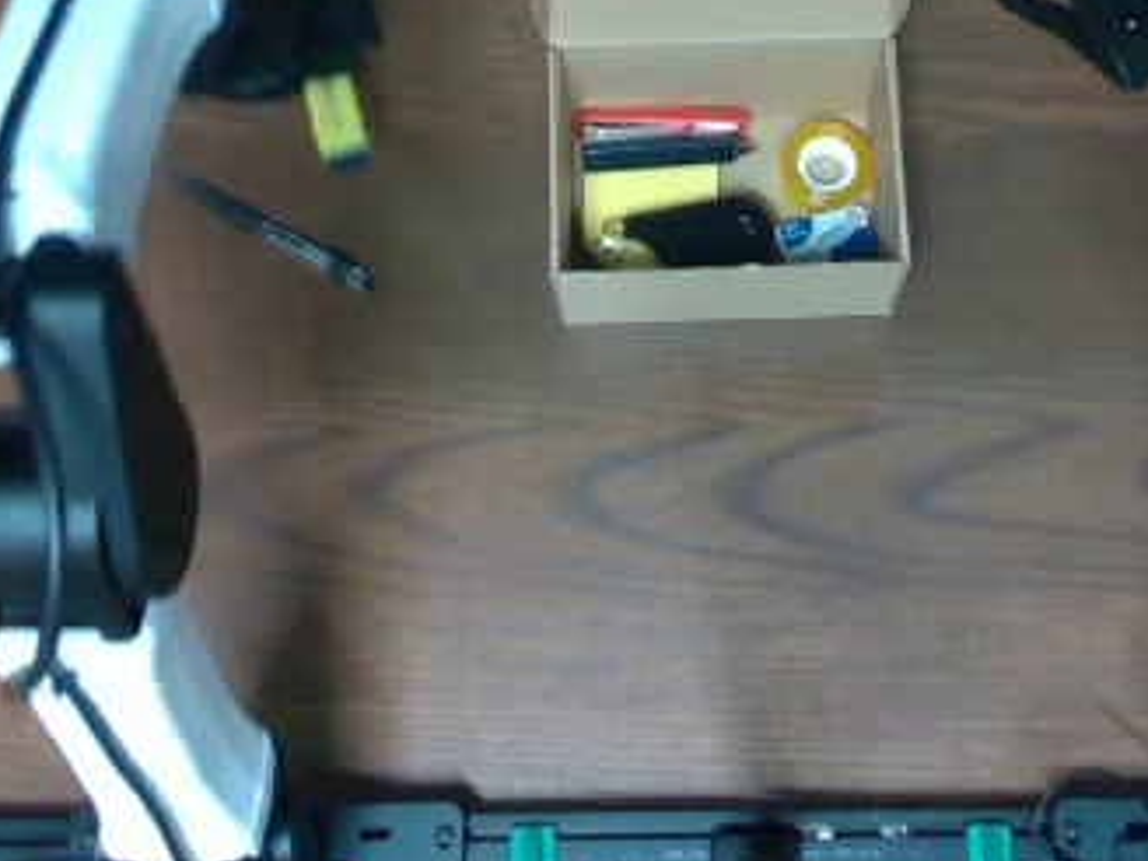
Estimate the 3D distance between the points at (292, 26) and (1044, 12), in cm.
36.2
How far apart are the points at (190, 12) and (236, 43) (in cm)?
14.8
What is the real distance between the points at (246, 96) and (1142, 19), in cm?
46.2
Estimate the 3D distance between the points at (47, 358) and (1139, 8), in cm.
36.2
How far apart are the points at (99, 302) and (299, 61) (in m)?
0.34
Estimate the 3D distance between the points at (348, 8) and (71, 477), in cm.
35.9
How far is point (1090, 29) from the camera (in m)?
0.57
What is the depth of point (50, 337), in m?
0.46
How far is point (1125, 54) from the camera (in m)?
0.54
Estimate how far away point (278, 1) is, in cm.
72.8
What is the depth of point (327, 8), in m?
0.79
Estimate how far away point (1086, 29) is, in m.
0.57
